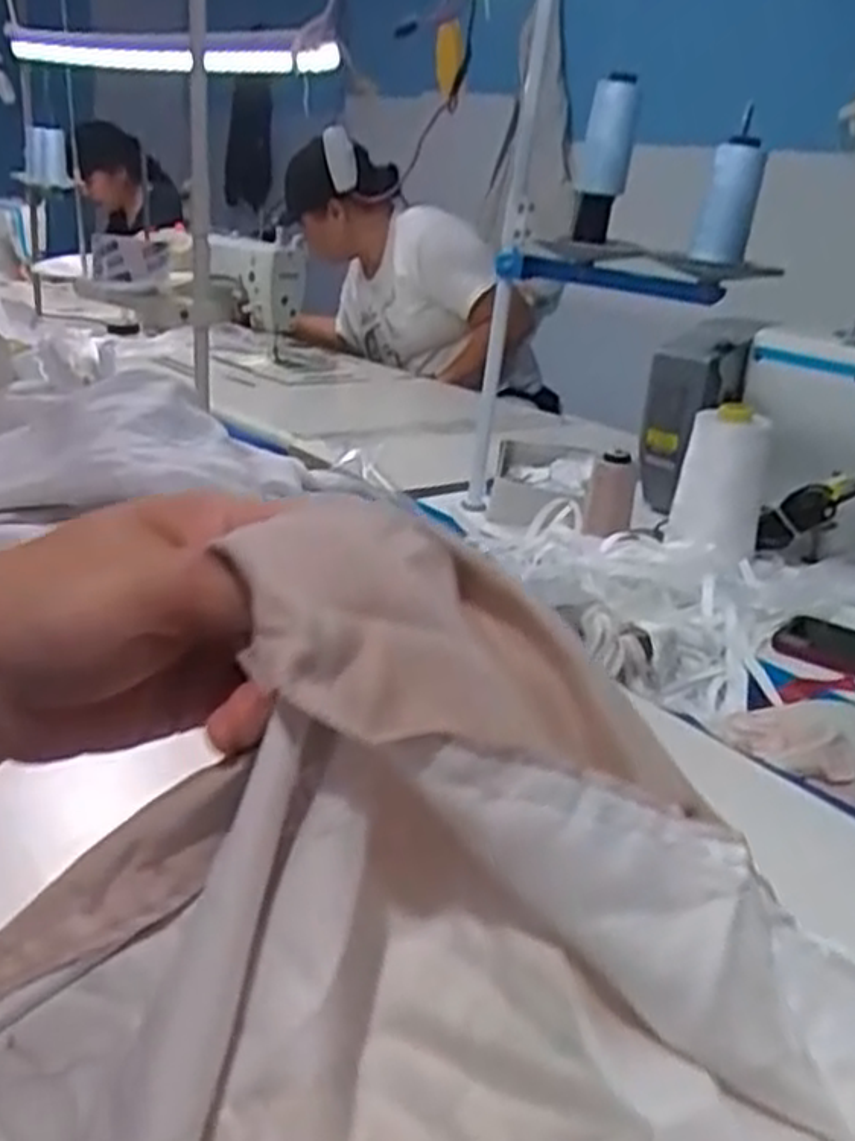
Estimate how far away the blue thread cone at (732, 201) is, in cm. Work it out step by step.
Endpoints: (744, 136), (713, 264)
Physical span ≈ 11.7 cm
Span in pixels = √((744 - 713)² + (264 - 136)²) = 132 px
Focal length ≈ 1040 px
Depth = focal length · physical span / span in pixels = 1040 · 11.7 / 132 = 92.2 cm
